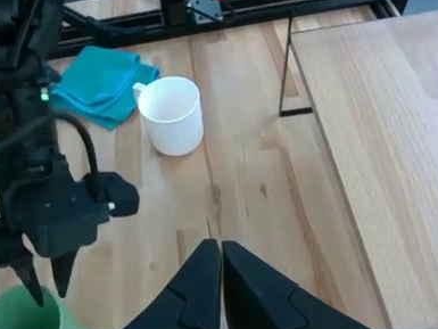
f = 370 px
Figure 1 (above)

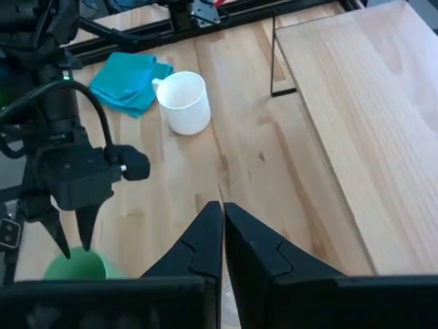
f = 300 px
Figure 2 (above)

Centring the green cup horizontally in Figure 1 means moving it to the right.
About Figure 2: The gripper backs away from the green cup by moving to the right.
